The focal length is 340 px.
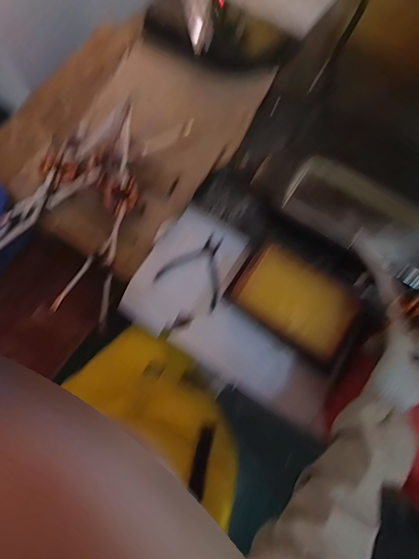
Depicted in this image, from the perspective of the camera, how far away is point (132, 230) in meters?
0.691

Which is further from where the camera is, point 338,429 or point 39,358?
point 39,358

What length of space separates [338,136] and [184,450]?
71.7 centimetres

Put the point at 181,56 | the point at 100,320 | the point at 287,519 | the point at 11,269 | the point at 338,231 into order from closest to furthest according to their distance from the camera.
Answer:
1. the point at 287,519
2. the point at 338,231
3. the point at 100,320
4. the point at 11,269
5. the point at 181,56

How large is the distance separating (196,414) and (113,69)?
0.830 metres

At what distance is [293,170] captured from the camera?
644 millimetres

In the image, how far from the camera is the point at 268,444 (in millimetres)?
1264

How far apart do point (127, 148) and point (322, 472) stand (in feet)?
2.084

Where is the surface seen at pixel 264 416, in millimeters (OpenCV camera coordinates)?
(213, 533, 1340)

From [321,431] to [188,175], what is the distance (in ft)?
1.776

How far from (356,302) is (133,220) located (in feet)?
1.489

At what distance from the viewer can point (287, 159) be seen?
2.383ft

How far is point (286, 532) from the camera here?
364mm

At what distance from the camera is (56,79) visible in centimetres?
75.7

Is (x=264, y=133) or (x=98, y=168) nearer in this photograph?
(x=98, y=168)

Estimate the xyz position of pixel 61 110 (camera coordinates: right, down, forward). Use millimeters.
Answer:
(-348, -397, 761)

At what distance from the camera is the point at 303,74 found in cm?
80.8

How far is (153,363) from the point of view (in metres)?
0.606

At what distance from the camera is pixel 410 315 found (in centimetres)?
46.0

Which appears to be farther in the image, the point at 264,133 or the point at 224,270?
the point at 264,133

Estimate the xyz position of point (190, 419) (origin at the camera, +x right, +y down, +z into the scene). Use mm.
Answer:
(-32, 230, 564)

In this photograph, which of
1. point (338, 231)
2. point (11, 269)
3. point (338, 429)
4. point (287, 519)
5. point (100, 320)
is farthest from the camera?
point (11, 269)

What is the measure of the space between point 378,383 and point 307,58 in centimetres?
77.6
